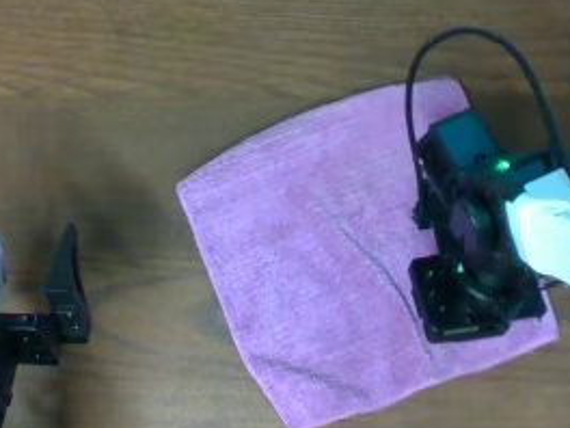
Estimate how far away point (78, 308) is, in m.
0.708
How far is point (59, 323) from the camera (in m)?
0.718
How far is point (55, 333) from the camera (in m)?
0.728
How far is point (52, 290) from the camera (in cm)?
69.3
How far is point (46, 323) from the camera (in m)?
0.689
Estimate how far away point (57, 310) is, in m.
0.708
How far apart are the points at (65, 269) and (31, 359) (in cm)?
7.6
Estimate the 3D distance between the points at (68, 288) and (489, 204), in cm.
29.7
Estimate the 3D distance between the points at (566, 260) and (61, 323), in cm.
36.0
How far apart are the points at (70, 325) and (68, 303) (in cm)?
2.4
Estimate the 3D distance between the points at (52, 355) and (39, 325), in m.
0.045
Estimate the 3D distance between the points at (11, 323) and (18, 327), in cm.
0.6
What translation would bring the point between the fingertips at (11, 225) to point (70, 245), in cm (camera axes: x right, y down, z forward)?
5.1, 1.2, -2.8
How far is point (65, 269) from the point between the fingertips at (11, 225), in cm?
7.9
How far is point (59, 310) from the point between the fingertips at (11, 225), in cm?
9.3
